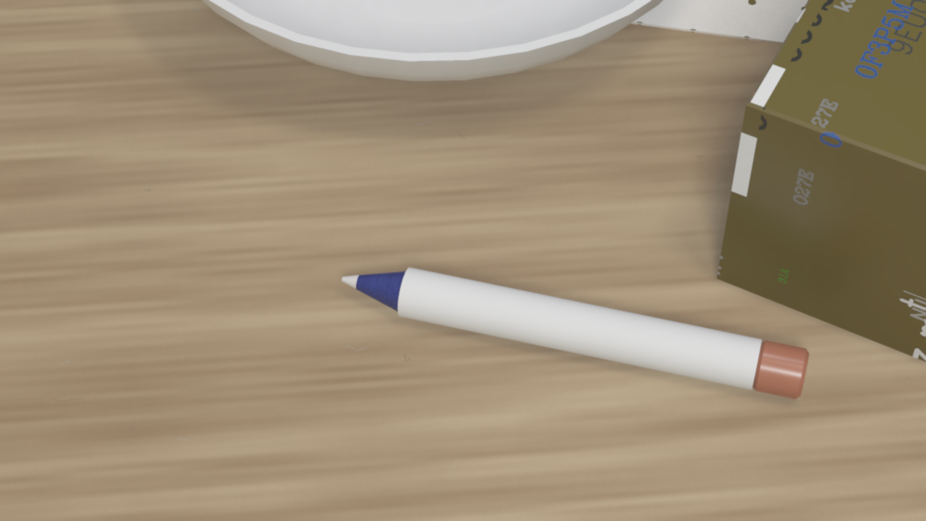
Length of the straight line joining the spot at (587, 109) and the marker near (590, 330), in cm?
9.2 cm
Report the depth value at the spot at (409, 366). [cm]
47.9 cm
So how far away from us is the spot at (466, 68) in this picture, in cm?
49.3 cm
